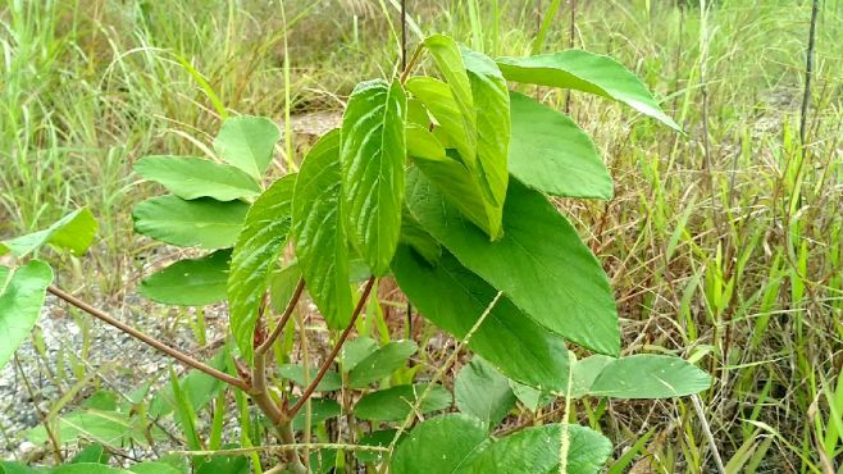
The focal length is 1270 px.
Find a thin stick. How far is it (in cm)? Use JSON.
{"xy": [282, 449], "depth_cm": 100.7}
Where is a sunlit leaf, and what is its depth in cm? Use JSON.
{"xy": [373, 169], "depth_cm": 77.5}
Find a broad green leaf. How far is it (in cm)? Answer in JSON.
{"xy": [528, 263], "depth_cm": 85.5}
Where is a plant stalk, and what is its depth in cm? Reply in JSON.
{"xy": [150, 340], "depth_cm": 97.8}
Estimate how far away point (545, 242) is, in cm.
86.3
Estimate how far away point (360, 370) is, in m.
1.242
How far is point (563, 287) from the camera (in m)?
0.848
